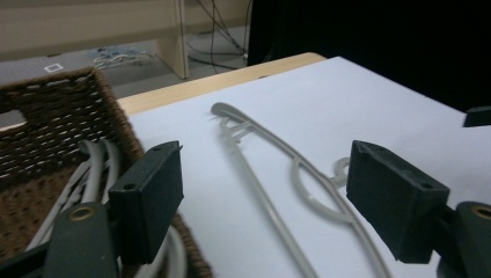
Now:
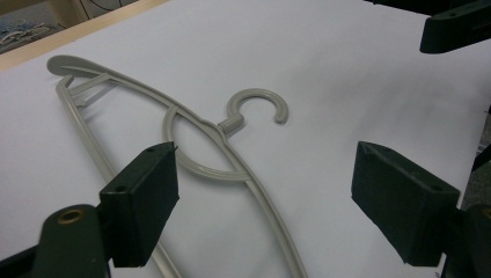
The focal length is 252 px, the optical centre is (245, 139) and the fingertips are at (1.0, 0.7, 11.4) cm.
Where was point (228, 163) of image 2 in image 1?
[337, 207]
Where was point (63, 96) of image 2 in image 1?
[225, 132]
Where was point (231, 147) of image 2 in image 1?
[341, 196]
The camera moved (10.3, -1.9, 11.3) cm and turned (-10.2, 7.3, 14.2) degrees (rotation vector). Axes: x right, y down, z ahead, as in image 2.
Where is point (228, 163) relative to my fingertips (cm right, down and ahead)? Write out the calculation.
Same point in image 1: (337, 207)
Lens distortion: small
With the camera's turn undone = (337, 207) rotated by (10.2, -7.3, -14.2) degrees = (308, 140)
Shift in x = 308 - 228 = 80 px
Pixels from centre = 308 - 245 = 63 px
Depth = (focal length * move right - pixels from centre * move ahead) / shift = (252 * 10.3 - 63 * 11.3) / 80 = (2595.6 - 711.9) / 80 = 1883.7 / 80 = 23.5 cm
Right of the camera = (x - centre x) * depth / focal length = (228 - 245) * 23.5 / 252 = -1.6 cm
Down from the camera = (y - centre y) * depth / focal length = (163 - 139) * 23.5 / 252 = 2.2 cm
Offset = (right, down, depth) - fingertips = (-1.6, 2.2, 23.5) - (1.0, 0.7, 11.4) = (-2.6, 1.5, 12.1) cm
Between the fingers? no
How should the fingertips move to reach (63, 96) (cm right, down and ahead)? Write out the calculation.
Same point in image 1: (225, 132)
Lens distortion: small
With the camera's turn undone = (225, 132) rotated by (10.2, -7.3, -14.2) degrees = (185, 96)
Shift in x = 185 - 63 = 122 px
Pixels from centre = 185 - 245 = -60 px
Depth = (focal length * move right - pixels from centre * move ahead) / shift = (252 * 10.3 - (-60) * 11.3) / 122 = (2595.6 - (-678)) / 122 = 3273.6 / 122 = 26.8 cm
Right of the camera: about -19.6 cm
Down from the camera: about -4.6 cm
Offset = (right, down, depth) - fingertips = (-19.6, -4.6, 26.8) - (1.0, 0.7, 11.4) = (-20.6, -5.3, 15.4) cm
Between the fingers? no
